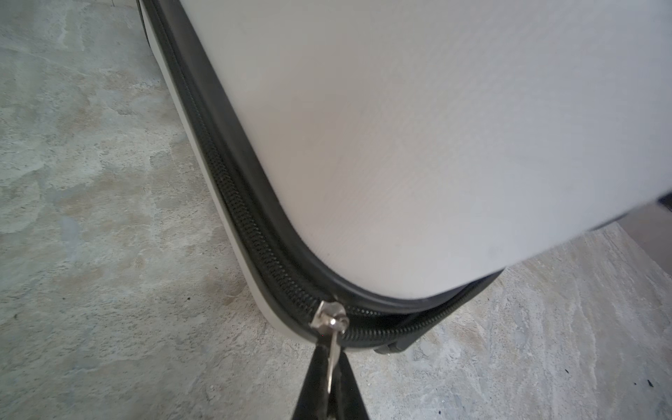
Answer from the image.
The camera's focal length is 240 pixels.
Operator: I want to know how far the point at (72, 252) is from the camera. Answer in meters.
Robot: about 0.163 m
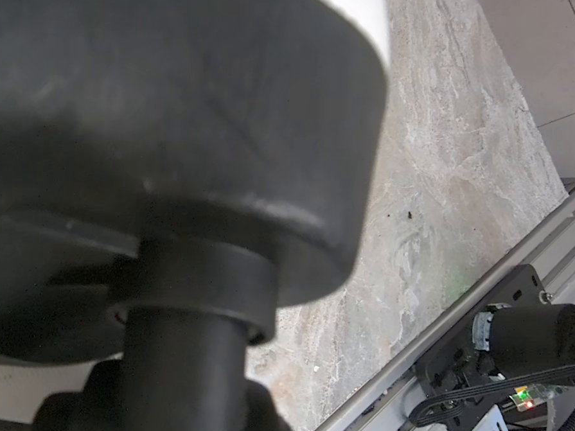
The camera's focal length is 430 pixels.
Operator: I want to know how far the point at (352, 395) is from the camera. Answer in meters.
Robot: about 0.386 m
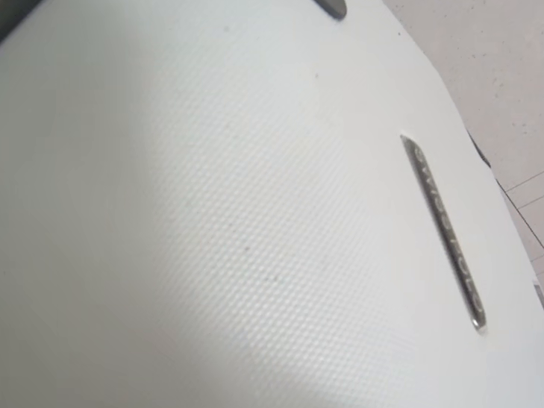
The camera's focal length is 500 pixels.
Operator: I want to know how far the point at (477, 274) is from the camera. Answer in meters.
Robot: about 0.150 m
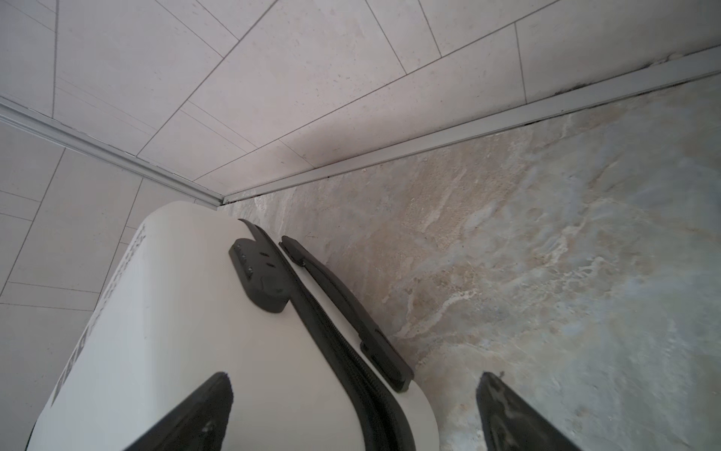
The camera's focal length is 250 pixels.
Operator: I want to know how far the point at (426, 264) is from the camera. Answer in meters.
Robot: about 0.276 m
